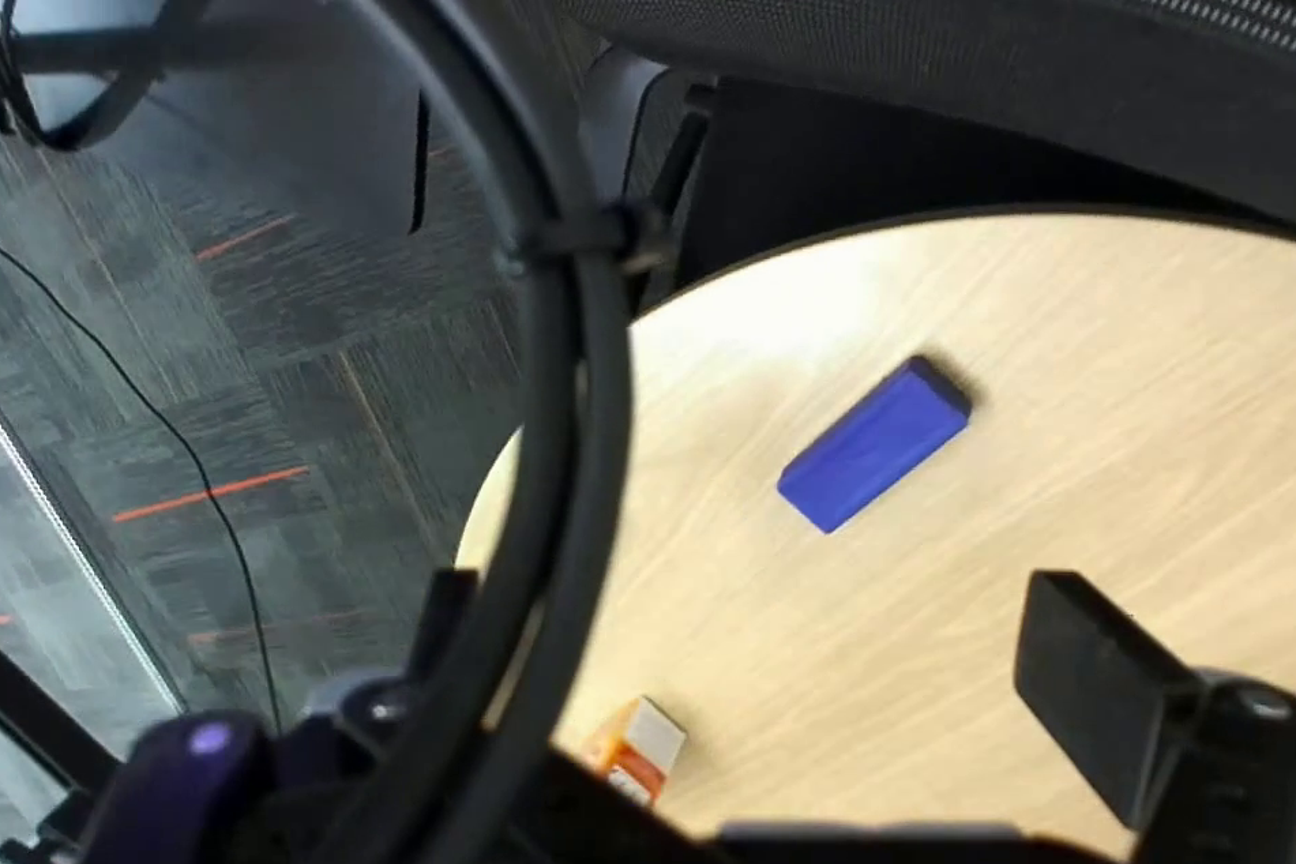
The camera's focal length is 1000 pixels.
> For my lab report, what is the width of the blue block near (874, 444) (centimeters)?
I'd estimate 5.4 cm.
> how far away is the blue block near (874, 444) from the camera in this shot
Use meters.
About 0.631 m.
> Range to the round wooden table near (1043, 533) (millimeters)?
643 mm from the camera.
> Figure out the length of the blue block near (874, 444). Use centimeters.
Probably 12.6 cm.
